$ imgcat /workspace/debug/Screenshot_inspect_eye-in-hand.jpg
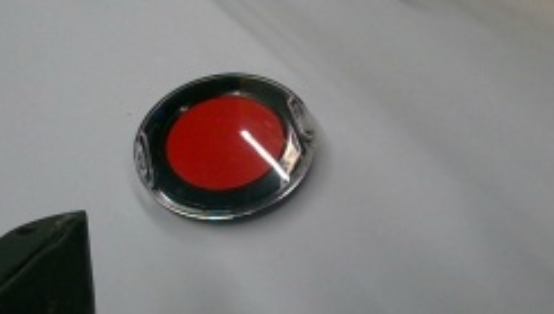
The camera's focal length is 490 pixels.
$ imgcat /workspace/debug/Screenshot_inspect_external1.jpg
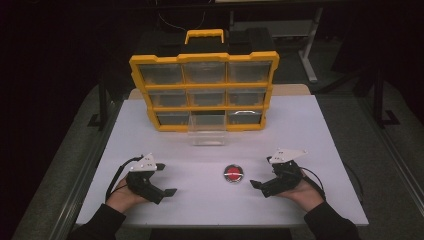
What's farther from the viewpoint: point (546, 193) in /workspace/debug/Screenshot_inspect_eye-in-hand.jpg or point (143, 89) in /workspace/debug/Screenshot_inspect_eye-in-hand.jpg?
point (143, 89) in /workspace/debug/Screenshot_inspect_eye-in-hand.jpg
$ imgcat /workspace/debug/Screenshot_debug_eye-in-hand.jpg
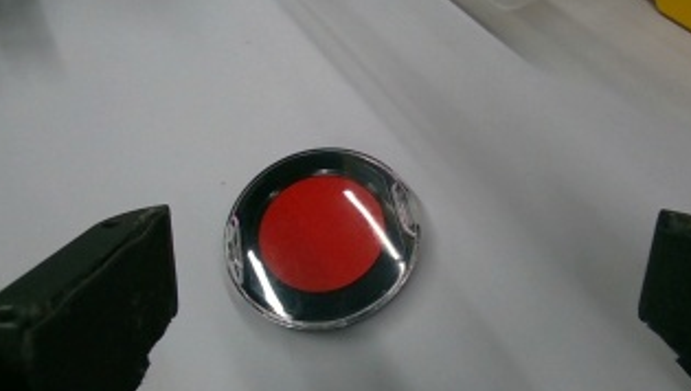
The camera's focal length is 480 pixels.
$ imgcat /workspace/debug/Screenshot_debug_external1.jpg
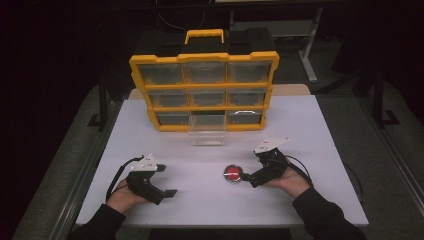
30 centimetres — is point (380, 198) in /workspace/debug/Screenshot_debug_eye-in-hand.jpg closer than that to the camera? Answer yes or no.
Yes.
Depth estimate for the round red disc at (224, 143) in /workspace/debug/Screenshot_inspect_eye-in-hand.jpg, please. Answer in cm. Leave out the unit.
16.8
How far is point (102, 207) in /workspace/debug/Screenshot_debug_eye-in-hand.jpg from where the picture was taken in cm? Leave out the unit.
17.4
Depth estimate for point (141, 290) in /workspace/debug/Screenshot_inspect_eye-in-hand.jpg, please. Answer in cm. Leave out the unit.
14.5
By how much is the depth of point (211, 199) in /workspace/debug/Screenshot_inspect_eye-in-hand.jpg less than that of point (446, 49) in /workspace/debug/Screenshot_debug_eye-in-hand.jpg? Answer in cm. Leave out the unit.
3.9
